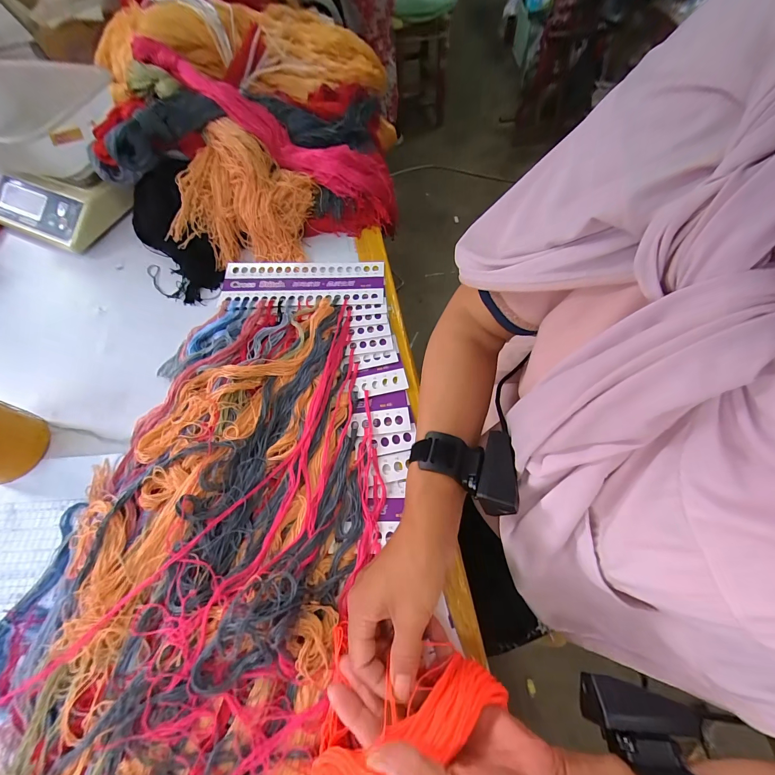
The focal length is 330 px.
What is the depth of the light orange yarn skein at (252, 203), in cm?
51.4
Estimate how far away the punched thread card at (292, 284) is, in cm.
49.8
